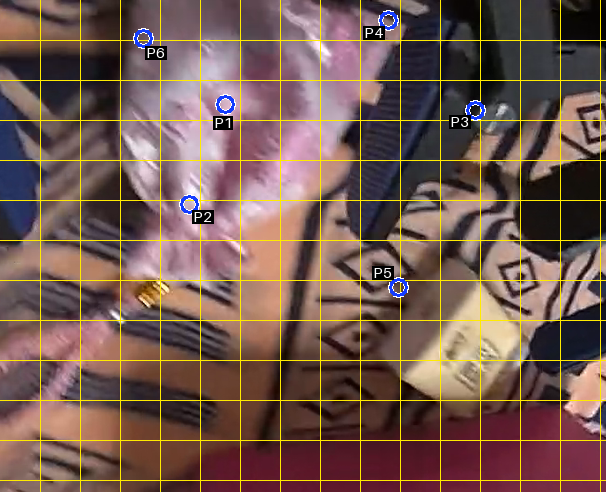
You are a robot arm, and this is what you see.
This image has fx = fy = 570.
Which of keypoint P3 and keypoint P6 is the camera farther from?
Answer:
Keypoint P6.
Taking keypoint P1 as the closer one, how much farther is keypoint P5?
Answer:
99 mm.
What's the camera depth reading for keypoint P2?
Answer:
148 mm.
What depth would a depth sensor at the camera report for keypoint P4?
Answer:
182 mm.
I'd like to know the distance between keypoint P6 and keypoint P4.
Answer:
88 mm.
